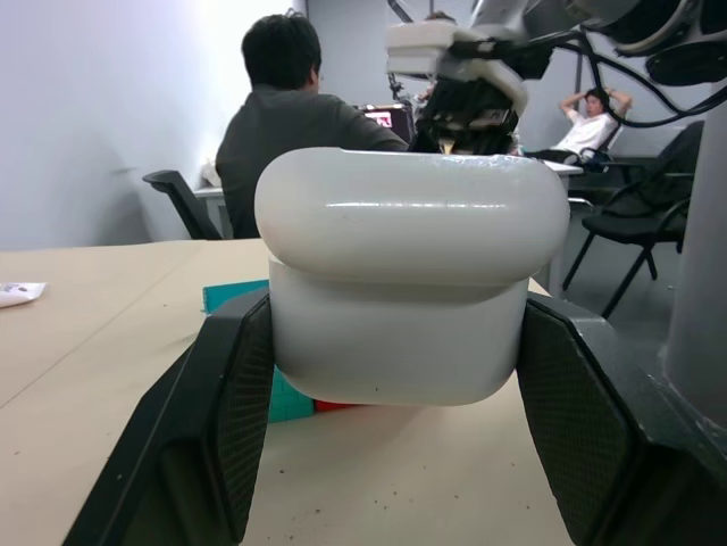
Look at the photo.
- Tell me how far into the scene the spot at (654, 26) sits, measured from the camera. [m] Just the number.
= 0.30
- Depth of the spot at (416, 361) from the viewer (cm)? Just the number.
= 8
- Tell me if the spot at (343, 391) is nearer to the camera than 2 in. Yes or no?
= No.
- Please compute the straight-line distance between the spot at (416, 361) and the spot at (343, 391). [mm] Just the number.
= 16
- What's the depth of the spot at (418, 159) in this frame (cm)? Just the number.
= 8
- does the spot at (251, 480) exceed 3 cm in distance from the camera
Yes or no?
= Yes.
